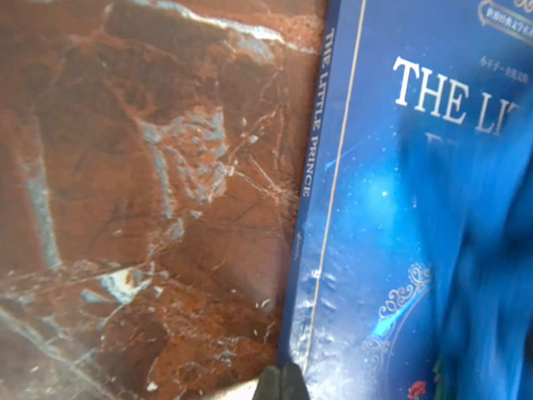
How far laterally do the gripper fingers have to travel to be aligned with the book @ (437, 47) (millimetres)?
Maybe 58 millimetres right.
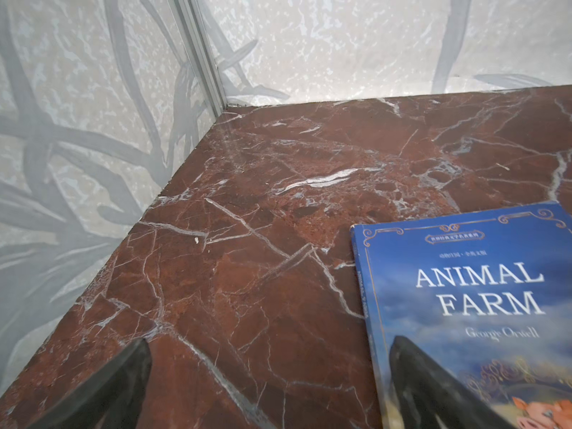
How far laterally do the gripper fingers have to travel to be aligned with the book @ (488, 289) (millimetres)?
Maybe 149 millimetres right.
